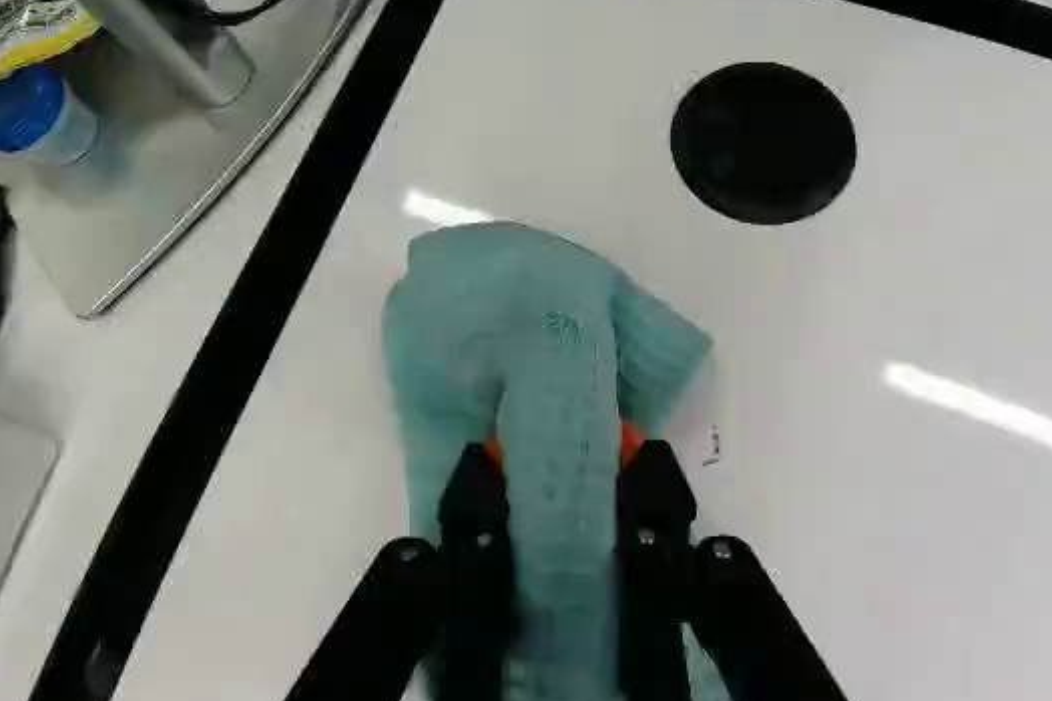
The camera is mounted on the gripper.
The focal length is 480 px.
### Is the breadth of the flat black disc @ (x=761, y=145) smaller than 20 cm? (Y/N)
Y

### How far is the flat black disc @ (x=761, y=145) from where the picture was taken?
Approx. 23.3 cm

